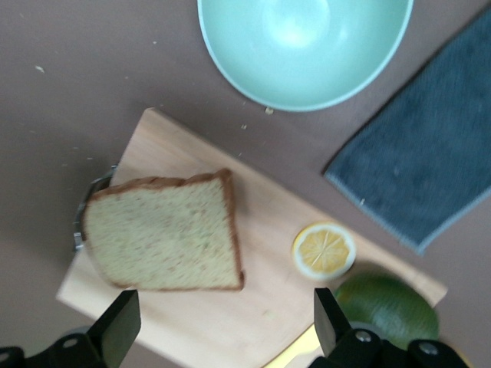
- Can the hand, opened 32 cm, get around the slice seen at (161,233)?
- Yes
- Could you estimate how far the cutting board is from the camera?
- Around 32.3 cm
